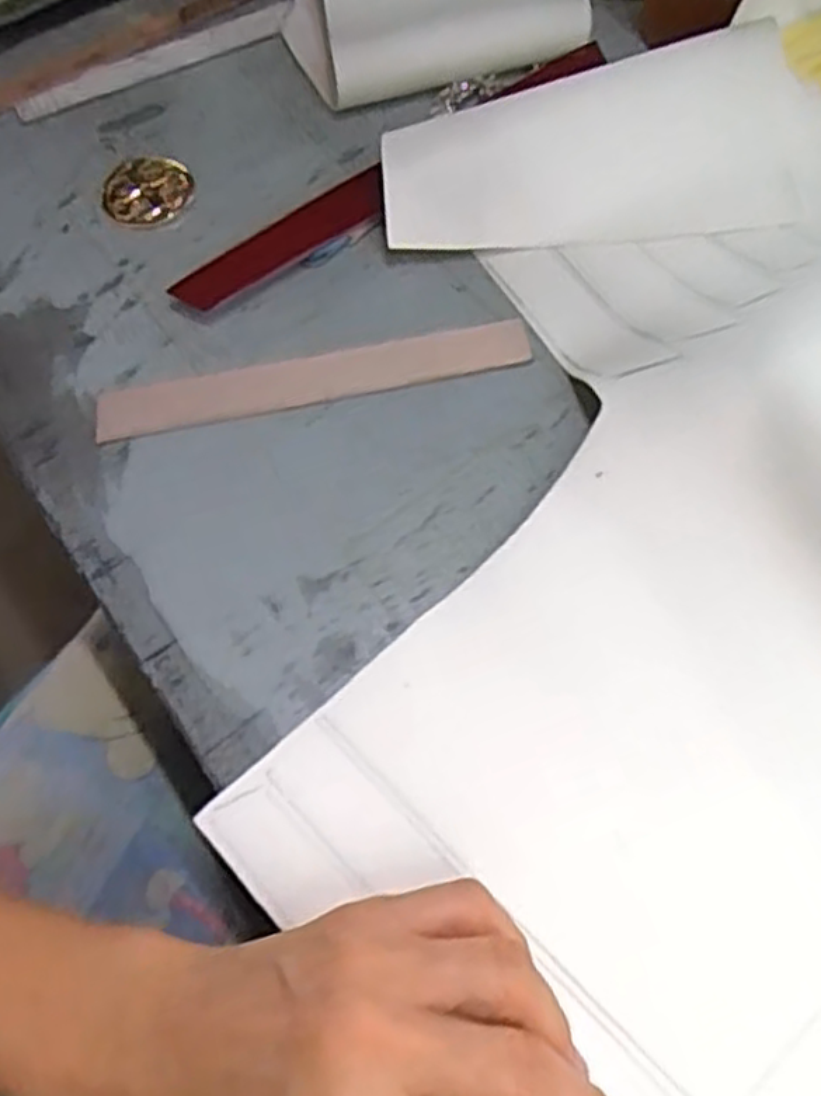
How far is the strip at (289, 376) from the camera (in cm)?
41.0
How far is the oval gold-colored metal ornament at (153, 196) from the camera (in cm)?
46.4
